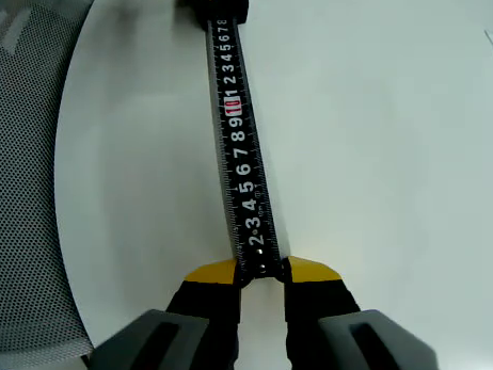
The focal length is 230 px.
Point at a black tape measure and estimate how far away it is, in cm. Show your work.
Position in the image: (242, 172)
Edges: (219, 152), (259, 145)
Size in the image = sqrt((259 - 219)^2 + (152 - 145)^2) = 41 px
True size: about 2.3 cm
Distance from the camera = focal length * true size / size in the image = 230 * 2.3 / 41 = 12.9 cm
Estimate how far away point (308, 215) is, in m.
0.132
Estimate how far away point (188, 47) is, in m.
0.161
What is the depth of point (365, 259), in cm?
12.4
